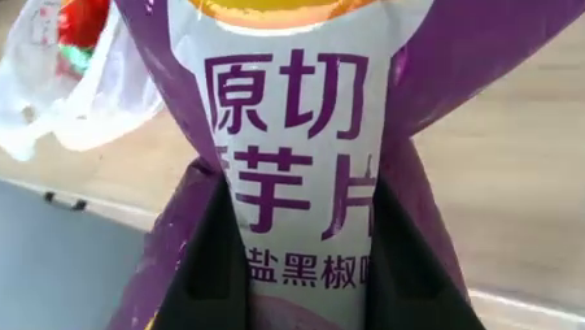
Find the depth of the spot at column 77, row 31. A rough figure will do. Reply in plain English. Estimated at 432 mm.
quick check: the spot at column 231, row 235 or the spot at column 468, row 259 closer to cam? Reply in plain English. The spot at column 231, row 235 is closer to the camera.
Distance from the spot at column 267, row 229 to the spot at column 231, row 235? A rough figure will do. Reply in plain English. I get 13 mm.
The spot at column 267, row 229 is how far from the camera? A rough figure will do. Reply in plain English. Its depth is about 81 mm.
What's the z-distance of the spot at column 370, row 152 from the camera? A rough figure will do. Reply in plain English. Roughly 80 mm from the viewpoint.
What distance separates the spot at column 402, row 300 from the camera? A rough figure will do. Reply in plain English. That's 77 mm.
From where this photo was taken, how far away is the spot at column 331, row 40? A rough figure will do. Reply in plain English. It's 74 mm away.
